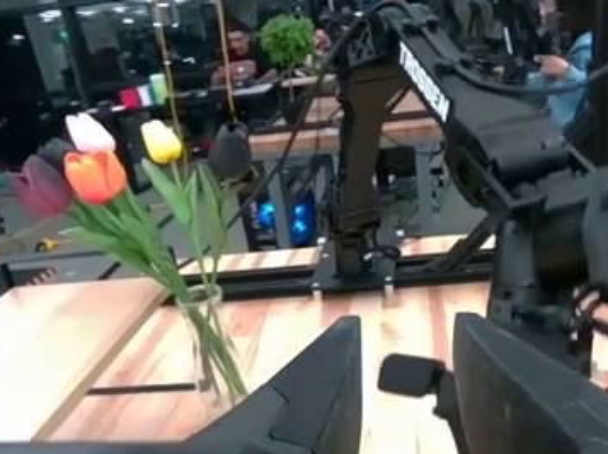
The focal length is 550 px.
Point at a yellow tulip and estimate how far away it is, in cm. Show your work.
Position in the image: (159, 136)
Opposite edges: (151, 122), (170, 160)
Size in pixels = √((170 - 151)² + (160 - 122)²) = 42 px
Real size ≈ 4.5 cm
Distance = focal length × real size / size in pixels = 550 × 4.5 / 42 = 58.9 cm
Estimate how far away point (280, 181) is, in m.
2.194
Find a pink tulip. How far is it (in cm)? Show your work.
Position in the image: (41, 187)
Opposite edges: (23, 171), (62, 211)
Size in pixels = √((62 - 23)² + (211 - 171)²) = 56 px
Real size ≈ 4.2 cm
Distance = focal length × real size / size in pixels = 550 × 4.2 / 56 = 41.2 cm
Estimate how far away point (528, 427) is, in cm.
7.0
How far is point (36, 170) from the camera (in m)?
0.429
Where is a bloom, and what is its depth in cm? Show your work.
Position in the image: (94, 169)
Opposite edges: (96, 152), (96, 203)
Size in pixels = 203 - 152 = 51 px
Real size ≈ 4.1 cm
Distance = focal length × real size / size in pixels = 550 × 4.1 / 51 = 44.2 cm
